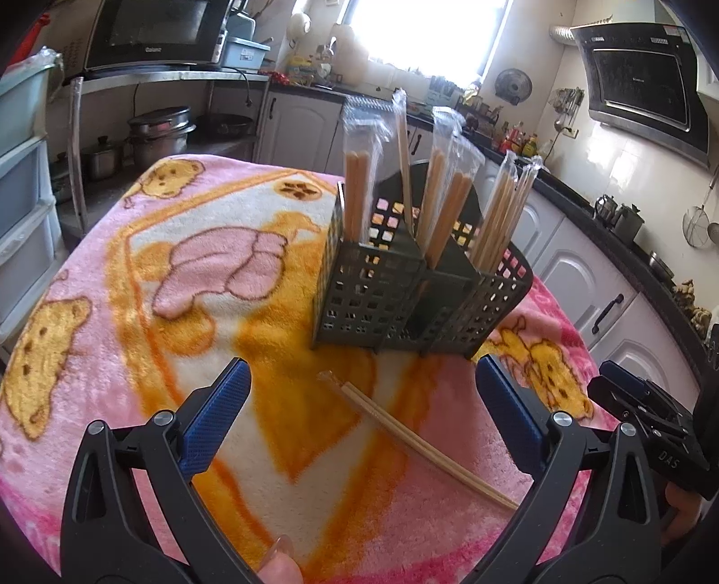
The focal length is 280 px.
Estimate the distance from the camera to the spot at column 356, row 474. Measure in centimetres.
15.9 cm

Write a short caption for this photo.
A gripper reaches toward wooden sticks on a bright blanket in a kitchen.

I want to know how far the spot at column 286, row 452 is from the camera. Measure in centimetres.
15.8 cm

The spot at column 175, row 335 — depth in centimetres?
19.5 cm

Tell me the distance between the camera and the blanket-covered table @ column 135, row 279. Measure in centimetres.
21.8 cm

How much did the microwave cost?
The photo can't tell us what it cost.

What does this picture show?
A gripper is held over a colorful cartoon blanket in a kitchen, where a dark slotted holder contains packs of wooden chopsticks and another pair lies in front of it.

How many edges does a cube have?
A cube has 12 edges.

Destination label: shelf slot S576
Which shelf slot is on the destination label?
Shelf slot S576

